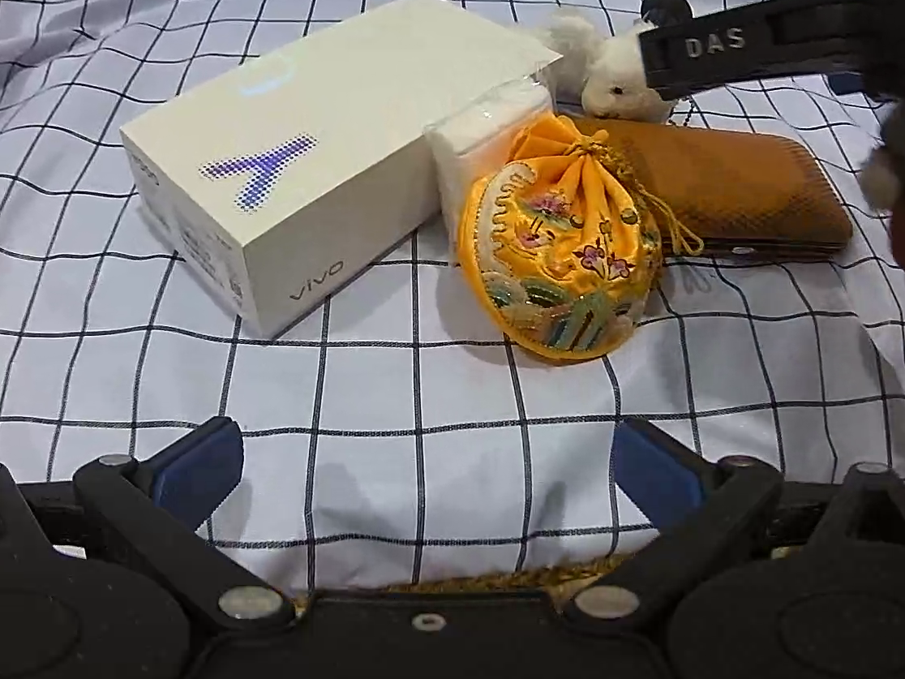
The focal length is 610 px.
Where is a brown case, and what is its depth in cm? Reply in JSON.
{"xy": [757, 195], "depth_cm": 26.3}
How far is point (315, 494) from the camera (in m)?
0.179
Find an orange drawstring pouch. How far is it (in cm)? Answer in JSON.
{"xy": [558, 235], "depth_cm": 19.4}
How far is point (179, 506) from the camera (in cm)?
10.4
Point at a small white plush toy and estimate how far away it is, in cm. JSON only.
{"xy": [598, 70], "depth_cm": 28.1}
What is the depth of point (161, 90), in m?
0.324
